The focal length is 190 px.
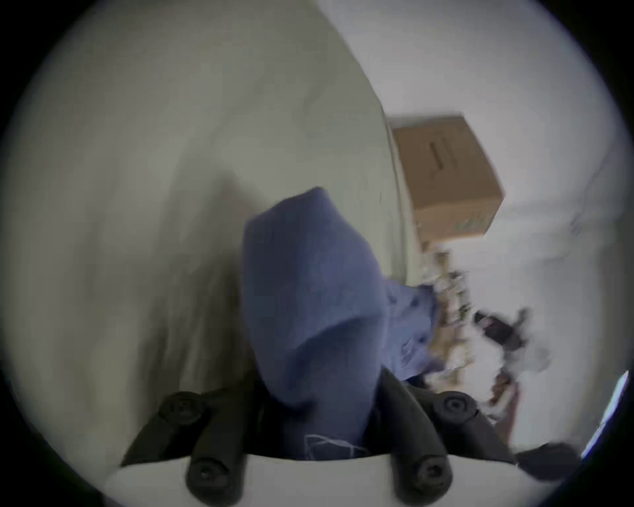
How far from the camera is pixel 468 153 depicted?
730 mm

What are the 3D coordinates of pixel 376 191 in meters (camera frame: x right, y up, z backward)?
(0.125, 0.131, -0.369)

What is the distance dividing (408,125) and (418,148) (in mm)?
171

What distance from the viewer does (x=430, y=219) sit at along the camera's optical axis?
809 mm

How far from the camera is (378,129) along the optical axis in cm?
54.4

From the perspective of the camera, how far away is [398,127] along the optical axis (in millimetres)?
927

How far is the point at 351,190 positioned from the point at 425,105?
104.8cm

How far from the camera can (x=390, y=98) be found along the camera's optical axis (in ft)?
2.411

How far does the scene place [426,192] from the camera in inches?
32.88

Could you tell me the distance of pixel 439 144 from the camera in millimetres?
822

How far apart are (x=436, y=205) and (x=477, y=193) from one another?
0.248 meters

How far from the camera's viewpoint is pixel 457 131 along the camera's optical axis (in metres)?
0.759

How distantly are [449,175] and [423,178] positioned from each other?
0.487ft

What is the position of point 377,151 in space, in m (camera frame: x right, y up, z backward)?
(0.165, 0.283, -0.448)

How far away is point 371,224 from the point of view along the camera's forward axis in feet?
1.005

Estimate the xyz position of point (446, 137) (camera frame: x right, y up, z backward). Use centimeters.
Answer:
(77.1, 69.4, -80.0)
